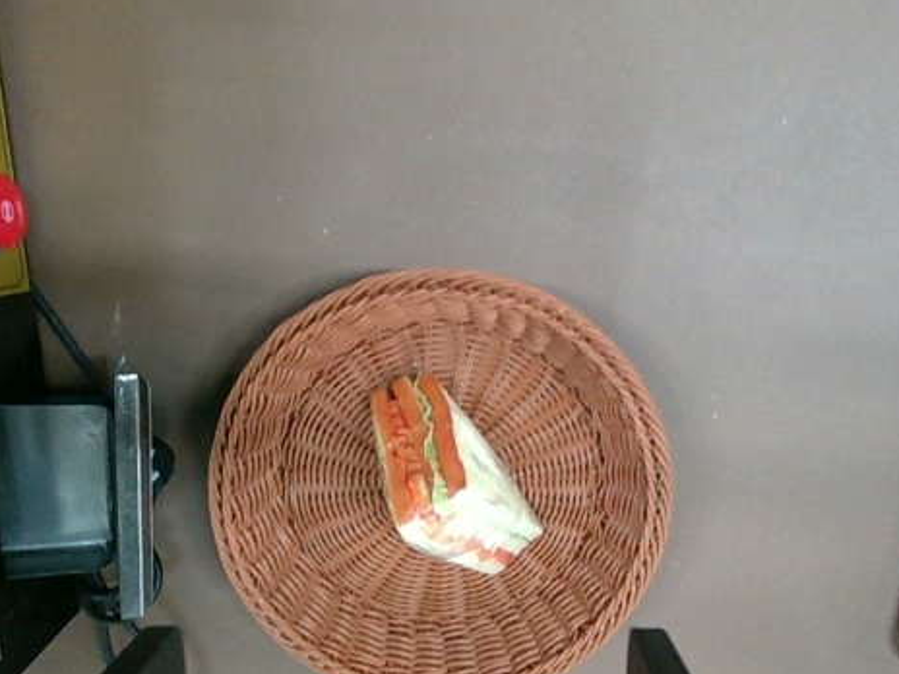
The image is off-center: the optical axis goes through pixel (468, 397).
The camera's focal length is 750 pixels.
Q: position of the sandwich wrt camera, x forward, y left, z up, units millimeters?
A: (406, 12, -42)
